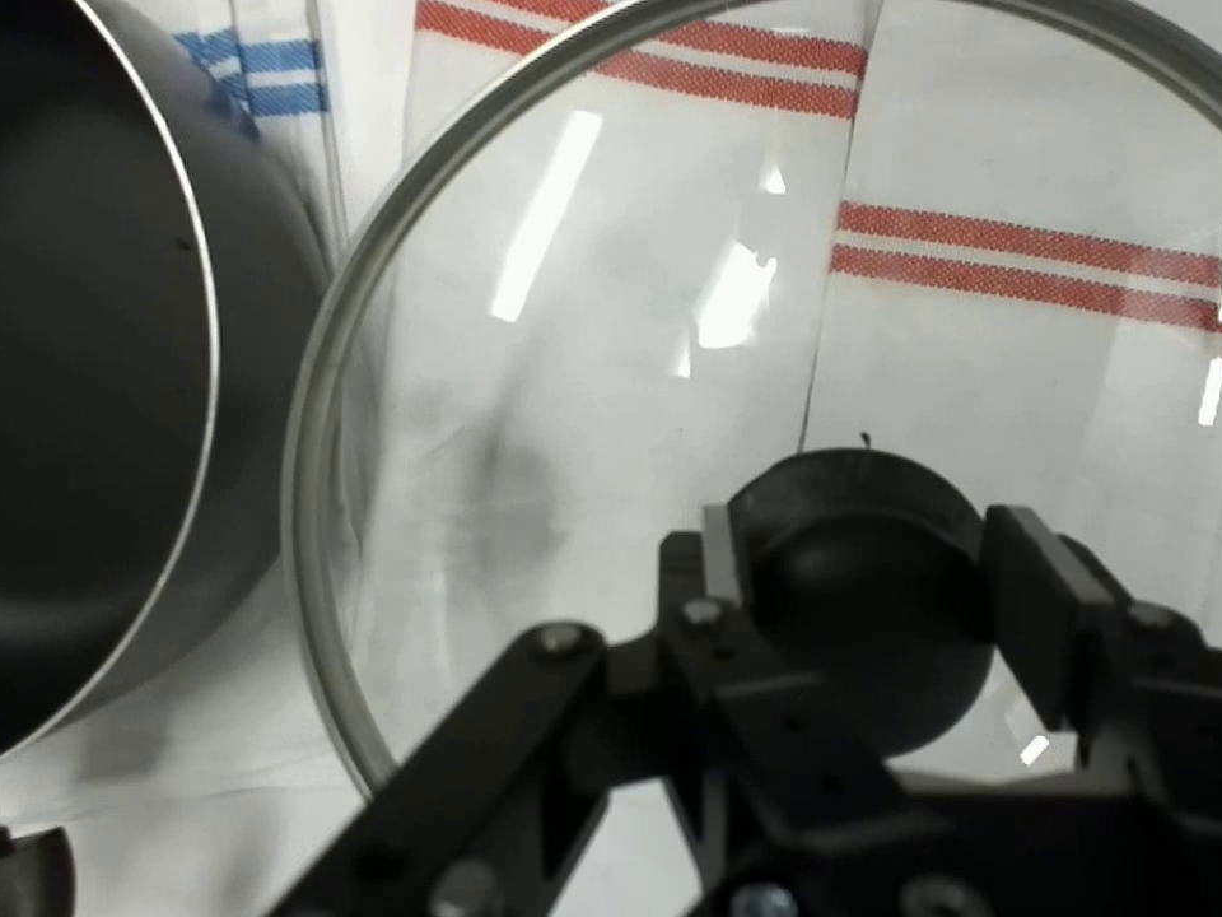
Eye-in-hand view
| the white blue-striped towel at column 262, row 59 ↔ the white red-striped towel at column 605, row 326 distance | 146 mm |
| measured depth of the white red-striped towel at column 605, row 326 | 319 mm |
